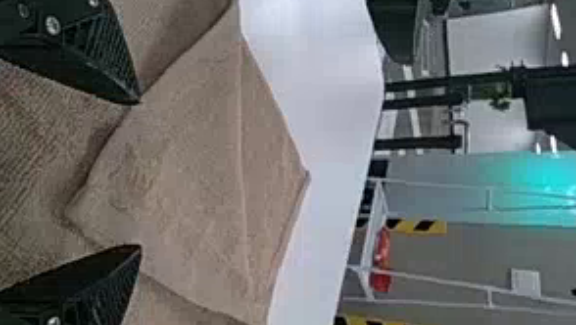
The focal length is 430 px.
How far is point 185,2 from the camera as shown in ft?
0.858

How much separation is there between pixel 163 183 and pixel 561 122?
2.018 meters

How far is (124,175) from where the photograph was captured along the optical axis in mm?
216

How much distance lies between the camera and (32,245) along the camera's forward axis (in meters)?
0.179

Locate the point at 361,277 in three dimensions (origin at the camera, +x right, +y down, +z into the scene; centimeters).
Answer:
(33.6, 52.6, 193.0)

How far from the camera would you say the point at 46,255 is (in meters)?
0.185

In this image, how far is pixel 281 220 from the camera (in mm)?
390

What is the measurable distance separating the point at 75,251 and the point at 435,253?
2256mm

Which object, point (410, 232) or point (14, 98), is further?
point (410, 232)

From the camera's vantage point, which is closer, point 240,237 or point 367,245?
point 240,237

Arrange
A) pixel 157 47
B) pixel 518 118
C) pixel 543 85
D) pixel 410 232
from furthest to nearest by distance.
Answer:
1. pixel 518 118
2. pixel 410 232
3. pixel 543 85
4. pixel 157 47

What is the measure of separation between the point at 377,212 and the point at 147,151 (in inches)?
80.75

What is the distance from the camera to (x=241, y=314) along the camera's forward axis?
11.37 inches

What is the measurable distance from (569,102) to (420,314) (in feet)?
3.777

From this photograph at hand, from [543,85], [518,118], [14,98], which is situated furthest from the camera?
[518,118]

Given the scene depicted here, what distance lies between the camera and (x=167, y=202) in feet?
0.794

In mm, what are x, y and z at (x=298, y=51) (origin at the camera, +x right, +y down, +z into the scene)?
(11, -115, 444)

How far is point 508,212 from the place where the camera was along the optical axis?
88.74 inches

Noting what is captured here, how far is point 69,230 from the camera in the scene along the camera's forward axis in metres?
0.194

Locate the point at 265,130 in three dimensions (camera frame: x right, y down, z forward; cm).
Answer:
(-1.9, -2.7, 36.2)

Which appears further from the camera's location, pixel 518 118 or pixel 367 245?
pixel 518 118

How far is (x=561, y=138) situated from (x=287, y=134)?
195.1 cm

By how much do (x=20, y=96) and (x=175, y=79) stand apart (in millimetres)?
87
